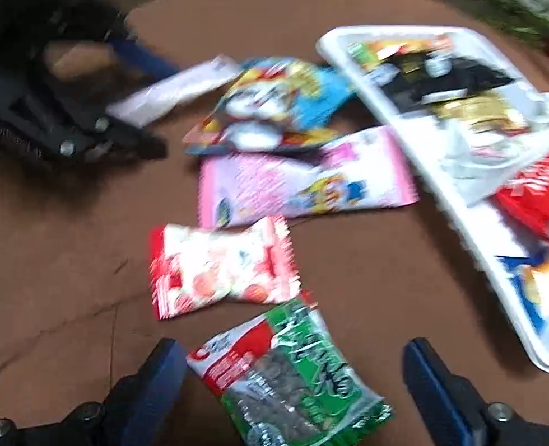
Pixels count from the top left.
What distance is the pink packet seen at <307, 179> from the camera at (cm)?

18 cm

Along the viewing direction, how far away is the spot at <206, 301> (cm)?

16 cm

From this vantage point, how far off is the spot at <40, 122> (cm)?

15 cm

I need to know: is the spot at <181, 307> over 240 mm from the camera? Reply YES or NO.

NO

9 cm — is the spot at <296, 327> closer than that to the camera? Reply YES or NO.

NO

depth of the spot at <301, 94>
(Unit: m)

0.19 m

